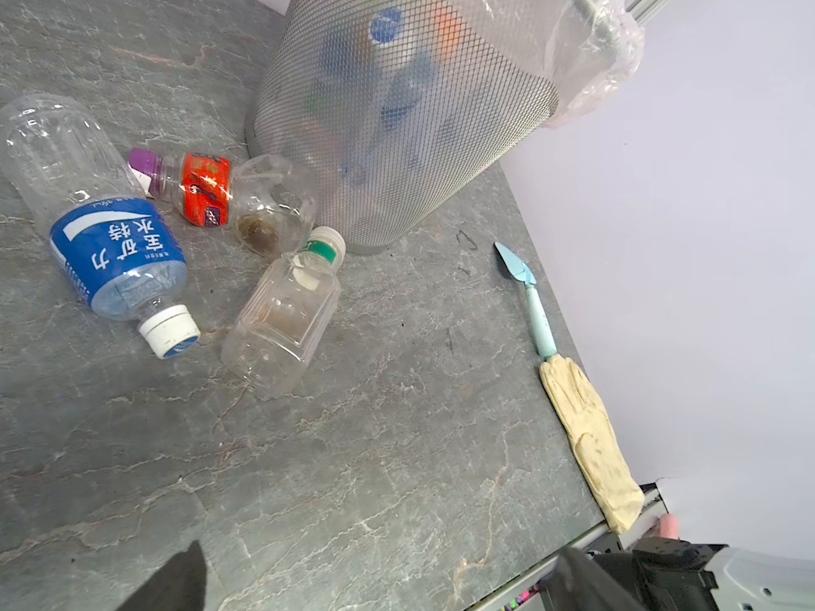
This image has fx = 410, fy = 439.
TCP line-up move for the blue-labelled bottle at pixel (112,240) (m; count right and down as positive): -0.149, -0.029
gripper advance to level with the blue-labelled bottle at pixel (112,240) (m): 0.183
